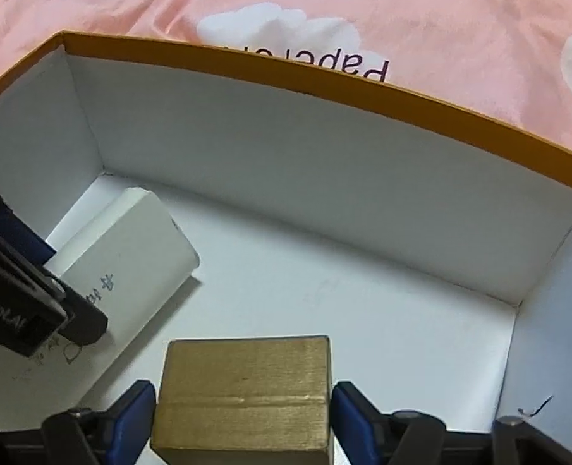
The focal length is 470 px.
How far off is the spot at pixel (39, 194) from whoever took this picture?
27.3 centimeters.

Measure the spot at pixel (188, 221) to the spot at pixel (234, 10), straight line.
19.0 centimeters.

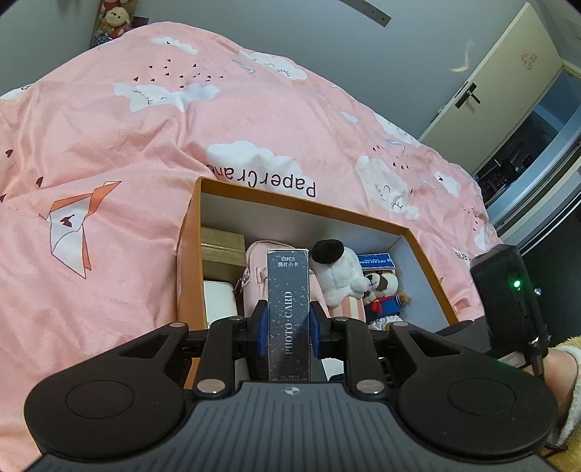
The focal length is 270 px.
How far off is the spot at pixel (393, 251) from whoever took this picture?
39.1 centimeters.

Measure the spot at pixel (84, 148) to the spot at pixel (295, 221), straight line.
29.8 centimeters.

